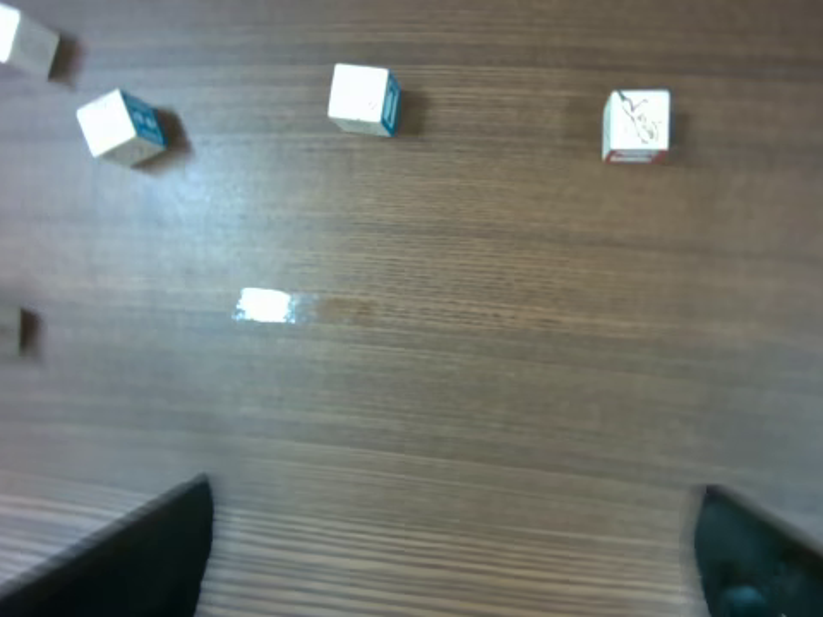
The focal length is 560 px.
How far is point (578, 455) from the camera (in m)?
0.324
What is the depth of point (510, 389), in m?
0.327
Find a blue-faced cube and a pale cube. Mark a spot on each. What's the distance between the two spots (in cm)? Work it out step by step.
Blue-faced cube: pixel (119, 119), depth ≈ 31.5 cm
Pale cube: pixel (636, 108), depth ≈ 28.7 cm
Gap in the image plane ≈ 28.6 cm
Depth gap = 31.5 - 28.7 = 2.8 cm
Total distance = sqrt(gap in the image plane^2 + depth gap^2) = sqrt(28.6^2 + 2.8^2) = 28.7 cm
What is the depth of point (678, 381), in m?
0.317
